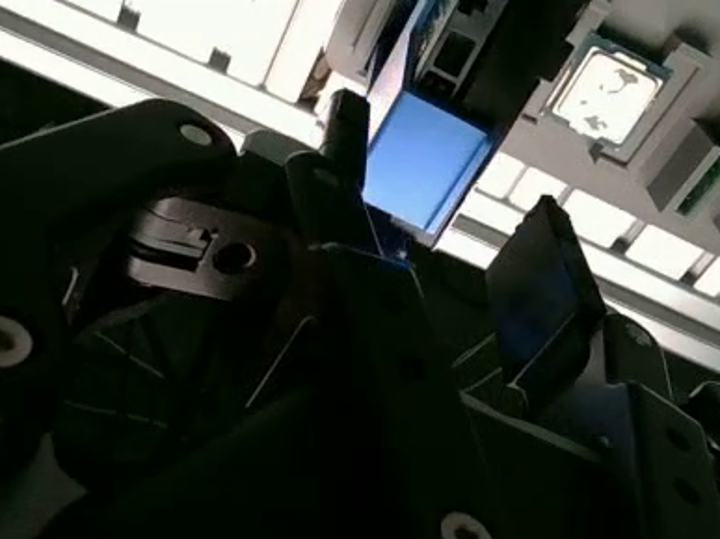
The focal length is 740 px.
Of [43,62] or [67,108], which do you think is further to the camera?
[67,108]

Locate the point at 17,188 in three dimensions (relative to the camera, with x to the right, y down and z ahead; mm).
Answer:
(-39, -9, 83)

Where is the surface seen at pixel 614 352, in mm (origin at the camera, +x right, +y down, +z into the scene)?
(40, 13, 116)

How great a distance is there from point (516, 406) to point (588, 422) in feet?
0.045

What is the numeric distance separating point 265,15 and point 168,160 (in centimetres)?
21.2

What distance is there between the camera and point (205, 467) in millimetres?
71

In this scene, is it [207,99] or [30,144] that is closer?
[30,144]

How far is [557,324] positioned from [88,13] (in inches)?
9.88

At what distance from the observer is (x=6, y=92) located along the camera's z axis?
1206 mm

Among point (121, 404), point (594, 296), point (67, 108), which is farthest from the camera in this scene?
point (121, 404)

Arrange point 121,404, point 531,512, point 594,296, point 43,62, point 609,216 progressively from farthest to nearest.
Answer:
point 121,404 > point 609,216 > point 43,62 > point 594,296 > point 531,512

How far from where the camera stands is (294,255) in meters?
0.105

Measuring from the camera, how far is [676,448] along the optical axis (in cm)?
9.2

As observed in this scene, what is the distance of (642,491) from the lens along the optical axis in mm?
83

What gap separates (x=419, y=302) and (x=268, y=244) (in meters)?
0.025

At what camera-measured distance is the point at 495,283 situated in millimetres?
149

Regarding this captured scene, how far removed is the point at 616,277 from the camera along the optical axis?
0.351 meters

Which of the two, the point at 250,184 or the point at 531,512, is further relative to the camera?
the point at 250,184

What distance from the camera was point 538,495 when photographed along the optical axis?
8.4 cm

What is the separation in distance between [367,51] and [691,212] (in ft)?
0.475

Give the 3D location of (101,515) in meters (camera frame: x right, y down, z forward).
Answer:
(-0.022, 0.021, 0.063)

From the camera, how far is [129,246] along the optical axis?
101 millimetres
